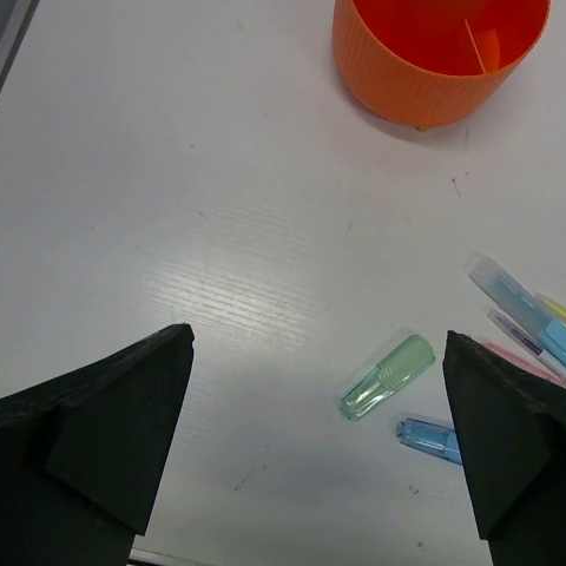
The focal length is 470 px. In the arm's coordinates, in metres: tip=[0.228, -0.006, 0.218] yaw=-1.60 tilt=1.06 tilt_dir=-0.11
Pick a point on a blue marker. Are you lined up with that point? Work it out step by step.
Blue marker: at (432, 439)
Where the gripper would land if lowered vertically: (283, 355)
Gap right in the picture ≈ 0.114 m
Gap up in the picture ≈ -0.062 m
Picture right, in the arm's axes = (cos(yaw), sin(yaw)) = (cos(-1.60), sin(-1.60)) = (-0.029, -1.000)
Picture up, in the arm's axes = (-sin(yaw), cos(yaw)) = (1.000, -0.029)
Move = gap right × picture right + gap up × picture up = 0.114 × (-0.029, -1.000) + (-0.062) × (1.000, -0.029) = (-0.065, -0.112) m
Target = tip + move = (0.228, -0.006) + (-0.065, -0.112) = (0.163, -0.118) m
Distance to move = √((-0.065)² + (-0.112)²) = 0.129 m
Lined up (within 0.02 m)? 0.129 ≥ 0.02, so no
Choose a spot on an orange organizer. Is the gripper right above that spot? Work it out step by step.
Orange organizer: at (397, 70)
Where the gripper would land if lowered vertically: (283, 355)
Gap right in the picture ≈ 0.067 m
Gap up in the picture ≈ 0.189 m
Picture right, in the arm's axes = (cos(yaw), sin(yaw)) = (cos(-1.60), sin(-1.60)) = (-0.029, -1.000)
Picture up, in the arm's axes = (-sin(yaw), cos(yaw)) = (1.000, -0.029)
Move = gap right × picture right + gap up × picture up = 0.067 × (-0.029, -1.000) + 0.189 × (1.000, -0.029) = (0.187, -0.072) m
Target = tip + move = (0.228, -0.006) + (0.187, -0.072) = (0.415, -0.078) m
Distance to move = √(0.187² + (-0.072)²) = 0.200 m
Lined up (within 0.02 m)? 0.200 ≥ 0.02, so no
